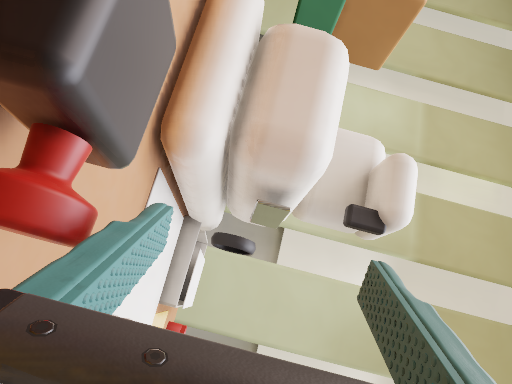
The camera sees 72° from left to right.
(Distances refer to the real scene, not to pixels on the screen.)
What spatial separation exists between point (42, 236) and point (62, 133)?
45 millimetres

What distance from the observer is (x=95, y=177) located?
0.332 m

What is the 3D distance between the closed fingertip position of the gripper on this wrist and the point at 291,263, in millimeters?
1908

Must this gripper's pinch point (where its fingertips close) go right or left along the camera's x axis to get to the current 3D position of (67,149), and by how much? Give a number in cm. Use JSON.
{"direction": "left", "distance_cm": 8.6}

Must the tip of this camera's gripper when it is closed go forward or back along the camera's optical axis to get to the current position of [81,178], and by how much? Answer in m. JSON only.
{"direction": "forward", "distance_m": 0.122}

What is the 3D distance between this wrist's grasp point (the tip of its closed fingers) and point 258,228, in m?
1.938

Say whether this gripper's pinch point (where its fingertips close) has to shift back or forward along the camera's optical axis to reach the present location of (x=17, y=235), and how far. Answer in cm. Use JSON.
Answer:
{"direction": "forward", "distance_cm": 5.4}

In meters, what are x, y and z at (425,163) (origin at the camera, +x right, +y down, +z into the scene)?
(1.014, -0.170, 2.101)

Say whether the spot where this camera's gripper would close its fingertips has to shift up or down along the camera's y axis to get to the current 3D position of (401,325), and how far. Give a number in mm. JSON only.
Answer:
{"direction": "down", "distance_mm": 19}

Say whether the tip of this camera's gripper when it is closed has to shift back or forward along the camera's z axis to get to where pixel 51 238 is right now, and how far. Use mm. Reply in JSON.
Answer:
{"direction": "back", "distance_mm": 48}

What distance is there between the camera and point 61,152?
0.149 meters

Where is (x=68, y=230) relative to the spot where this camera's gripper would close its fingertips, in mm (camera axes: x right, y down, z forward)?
(-79, -17, -45)

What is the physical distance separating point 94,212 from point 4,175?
3.6cm

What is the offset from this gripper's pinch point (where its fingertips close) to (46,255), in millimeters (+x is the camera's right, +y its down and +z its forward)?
(-173, 19, 98)

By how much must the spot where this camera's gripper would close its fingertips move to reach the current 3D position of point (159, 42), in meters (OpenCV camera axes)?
(-0.059, -0.114, 0.010)

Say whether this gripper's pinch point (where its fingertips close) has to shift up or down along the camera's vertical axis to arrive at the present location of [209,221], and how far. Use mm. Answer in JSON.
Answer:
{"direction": "down", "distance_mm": 41}

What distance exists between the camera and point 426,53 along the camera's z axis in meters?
2.299

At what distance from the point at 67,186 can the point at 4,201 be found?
2.7 centimetres

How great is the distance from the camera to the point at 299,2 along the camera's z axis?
157.8cm

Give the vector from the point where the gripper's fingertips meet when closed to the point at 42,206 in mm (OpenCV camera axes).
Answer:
(-85, -27, -52)
